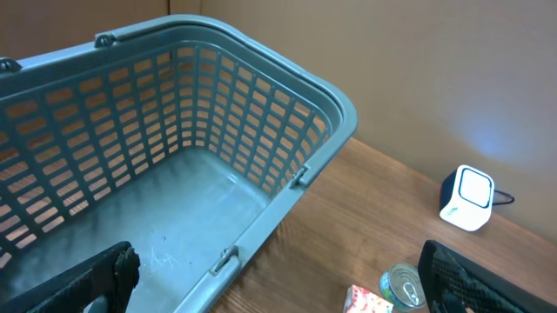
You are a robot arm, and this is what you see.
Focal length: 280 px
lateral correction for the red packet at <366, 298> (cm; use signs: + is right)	14
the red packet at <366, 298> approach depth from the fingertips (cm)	23
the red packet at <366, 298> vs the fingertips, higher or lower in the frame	lower
